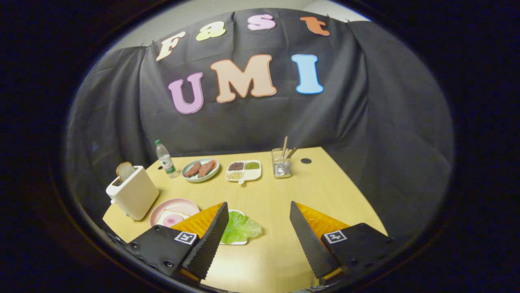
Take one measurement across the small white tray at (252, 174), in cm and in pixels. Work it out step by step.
Actual size ≈ 16.6 cm
Edge pixels: (225, 173), (261, 171)
Size in the image = √((261 - 225)² + (173 - 171)²) = 36 px
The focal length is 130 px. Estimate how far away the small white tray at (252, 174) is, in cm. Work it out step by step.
Distance from the camera = focal length · actual size / size in the image = 130 · 16.6 / 36 = 59.9 cm
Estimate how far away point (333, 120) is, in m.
0.751
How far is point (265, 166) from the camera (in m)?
0.672
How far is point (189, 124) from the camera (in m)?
0.855
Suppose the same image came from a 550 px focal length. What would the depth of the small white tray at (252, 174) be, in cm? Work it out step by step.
Distance from the camera = focal length · actual size / size in the image = 550 · 16.6 / 36 = 253.6 cm
